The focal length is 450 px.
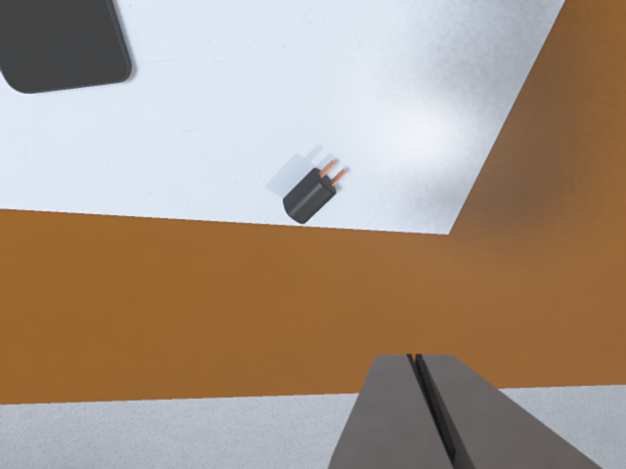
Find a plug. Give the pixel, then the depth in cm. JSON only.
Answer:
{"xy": [311, 193], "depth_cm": 35.1}

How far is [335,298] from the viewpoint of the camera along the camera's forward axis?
474 mm

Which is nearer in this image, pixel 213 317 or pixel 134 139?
pixel 134 139

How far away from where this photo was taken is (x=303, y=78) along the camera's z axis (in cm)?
32.0

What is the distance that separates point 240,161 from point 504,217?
0.264 metres

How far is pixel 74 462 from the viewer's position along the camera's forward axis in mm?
2128

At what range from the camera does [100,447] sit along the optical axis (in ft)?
6.842

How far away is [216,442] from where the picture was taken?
2251 millimetres

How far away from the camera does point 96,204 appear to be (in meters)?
0.352

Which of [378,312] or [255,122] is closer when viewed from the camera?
[255,122]

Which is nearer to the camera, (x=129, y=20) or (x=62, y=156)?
(x=129, y=20)

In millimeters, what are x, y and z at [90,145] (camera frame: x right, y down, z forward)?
(-157, -63, 321)

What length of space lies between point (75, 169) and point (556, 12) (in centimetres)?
36.3

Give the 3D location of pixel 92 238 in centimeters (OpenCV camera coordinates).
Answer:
(-18.0, 0.4, 37.2)

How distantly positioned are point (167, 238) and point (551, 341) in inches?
20.28

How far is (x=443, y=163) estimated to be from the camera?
15.32 inches

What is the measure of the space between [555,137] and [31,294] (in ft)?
1.560

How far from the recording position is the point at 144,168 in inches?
13.40
